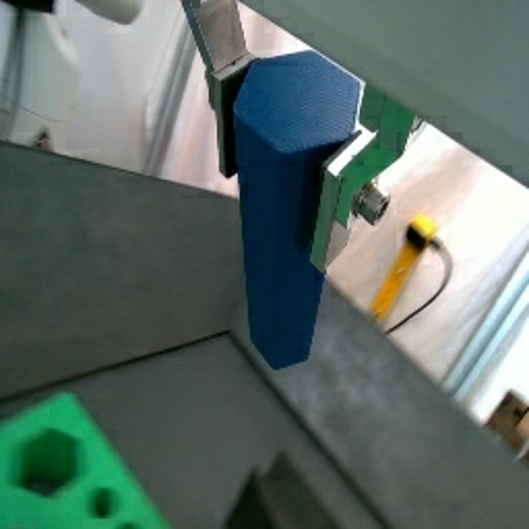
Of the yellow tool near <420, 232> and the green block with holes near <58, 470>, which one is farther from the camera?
the yellow tool

